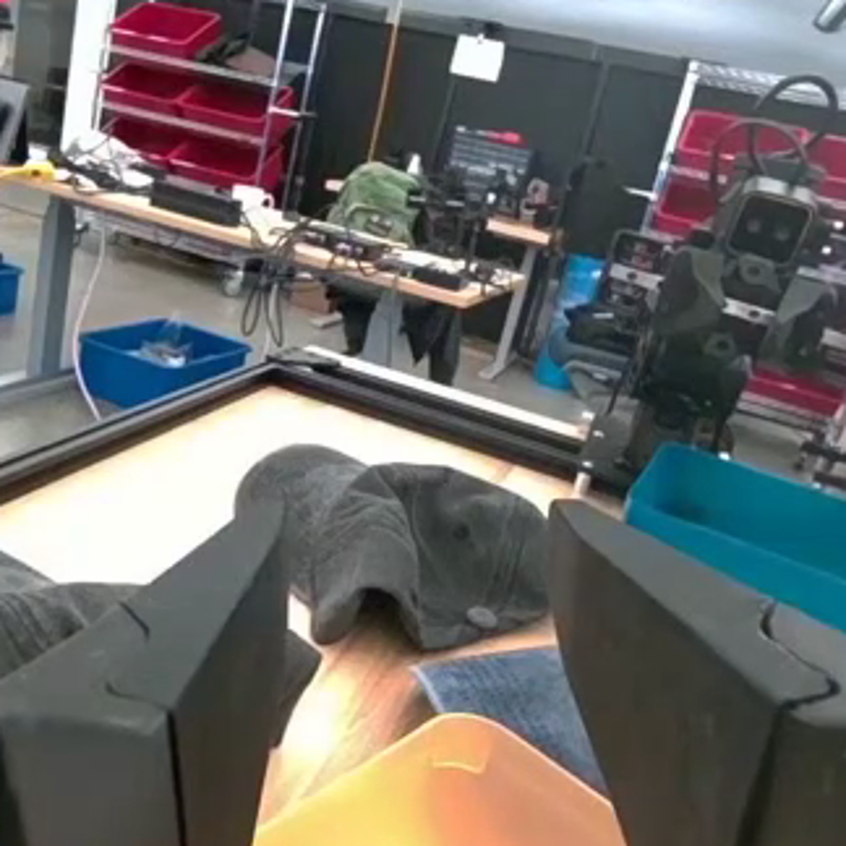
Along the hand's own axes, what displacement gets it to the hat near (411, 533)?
2.6 centimeters right / 18.4 centimeters down / 33.4 centimeters forward
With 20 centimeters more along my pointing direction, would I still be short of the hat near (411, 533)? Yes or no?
Yes
